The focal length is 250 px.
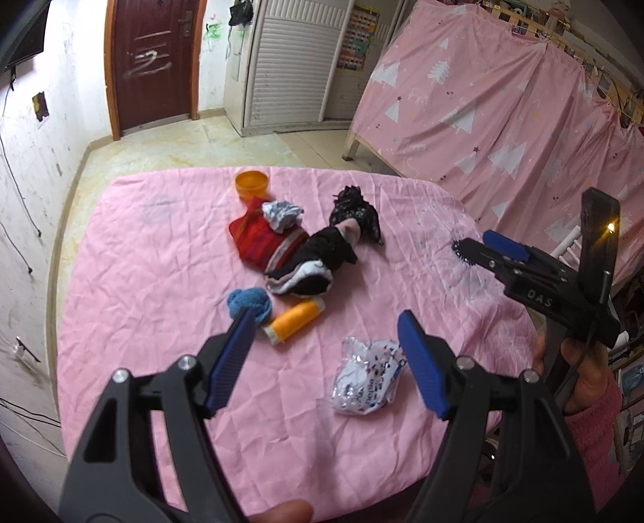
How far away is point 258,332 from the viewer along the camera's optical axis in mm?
191

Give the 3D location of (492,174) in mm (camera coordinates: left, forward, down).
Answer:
(-892, 1061, -426)

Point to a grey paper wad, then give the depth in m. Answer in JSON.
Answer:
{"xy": [282, 213], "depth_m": 0.228}

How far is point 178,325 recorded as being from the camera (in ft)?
0.572

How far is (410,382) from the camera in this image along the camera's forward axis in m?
0.187

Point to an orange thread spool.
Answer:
[296, 322]

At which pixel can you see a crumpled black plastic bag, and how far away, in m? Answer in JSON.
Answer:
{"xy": [356, 213], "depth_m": 0.265}

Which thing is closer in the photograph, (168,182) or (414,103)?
(168,182)

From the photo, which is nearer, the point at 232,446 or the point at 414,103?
the point at 232,446

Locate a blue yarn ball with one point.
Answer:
(250,304)

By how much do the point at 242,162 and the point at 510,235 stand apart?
1742 mm

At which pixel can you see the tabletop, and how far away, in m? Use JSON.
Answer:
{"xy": [133, 258], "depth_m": 0.197}

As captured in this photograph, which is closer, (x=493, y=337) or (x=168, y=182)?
(x=493, y=337)

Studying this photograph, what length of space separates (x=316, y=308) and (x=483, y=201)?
129.6 cm

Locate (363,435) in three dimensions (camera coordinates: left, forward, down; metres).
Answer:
(-0.029, 0.152, 0.140)

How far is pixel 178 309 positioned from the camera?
0.600 ft

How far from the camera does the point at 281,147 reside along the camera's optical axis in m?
1.824

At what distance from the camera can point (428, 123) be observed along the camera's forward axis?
1.242 m

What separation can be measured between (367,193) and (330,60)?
1.992 metres

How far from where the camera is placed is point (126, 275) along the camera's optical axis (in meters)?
0.184

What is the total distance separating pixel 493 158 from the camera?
103.9cm

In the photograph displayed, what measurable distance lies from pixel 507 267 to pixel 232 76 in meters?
2.293

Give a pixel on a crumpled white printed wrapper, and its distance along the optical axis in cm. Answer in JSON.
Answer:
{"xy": [368, 378], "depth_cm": 16.1}
